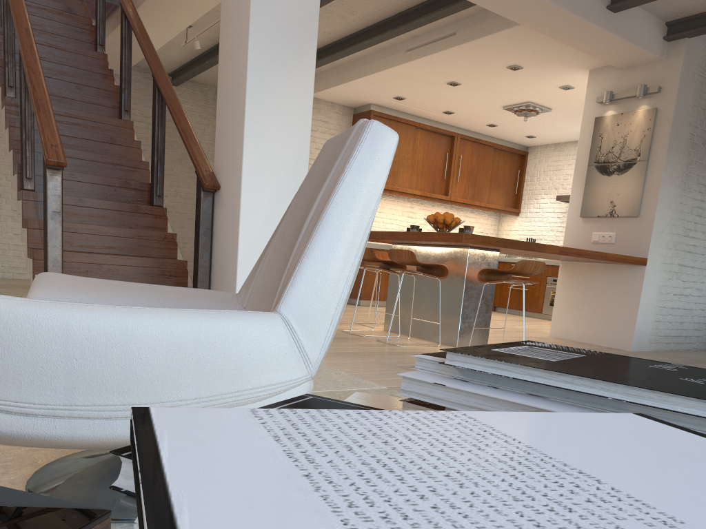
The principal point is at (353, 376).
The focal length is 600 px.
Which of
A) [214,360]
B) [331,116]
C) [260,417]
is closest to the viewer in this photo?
[260,417]

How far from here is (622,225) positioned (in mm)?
6033

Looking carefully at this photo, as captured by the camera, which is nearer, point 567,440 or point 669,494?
point 669,494

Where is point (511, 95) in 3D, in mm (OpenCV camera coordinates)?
(1959, -3469, 7411)

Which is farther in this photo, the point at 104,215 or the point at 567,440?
the point at 104,215

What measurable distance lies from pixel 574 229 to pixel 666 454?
6.80 metres

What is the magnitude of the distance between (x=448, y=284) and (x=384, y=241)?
2.72 ft

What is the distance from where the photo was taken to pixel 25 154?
4.12 m

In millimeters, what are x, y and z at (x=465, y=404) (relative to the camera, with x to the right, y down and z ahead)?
(89, 22, 473)

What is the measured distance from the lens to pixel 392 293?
5760 millimetres

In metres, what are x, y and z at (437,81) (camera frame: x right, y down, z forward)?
(1.00, -3.50, 7.13)

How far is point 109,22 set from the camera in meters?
5.70

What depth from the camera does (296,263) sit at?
4.66 ft

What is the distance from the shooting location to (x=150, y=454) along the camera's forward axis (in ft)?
0.71

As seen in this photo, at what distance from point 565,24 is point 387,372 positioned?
3.60m

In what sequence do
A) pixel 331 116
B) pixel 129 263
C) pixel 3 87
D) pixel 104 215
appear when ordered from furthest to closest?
pixel 331 116 > pixel 3 87 > pixel 104 215 > pixel 129 263

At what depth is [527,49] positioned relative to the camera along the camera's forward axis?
588 cm

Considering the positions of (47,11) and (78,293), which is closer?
(78,293)

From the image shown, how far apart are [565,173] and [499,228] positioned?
1528 mm

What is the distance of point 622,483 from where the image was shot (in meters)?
0.23

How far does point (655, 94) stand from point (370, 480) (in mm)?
6784

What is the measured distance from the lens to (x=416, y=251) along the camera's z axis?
5462 millimetres

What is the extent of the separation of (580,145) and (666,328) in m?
2.14
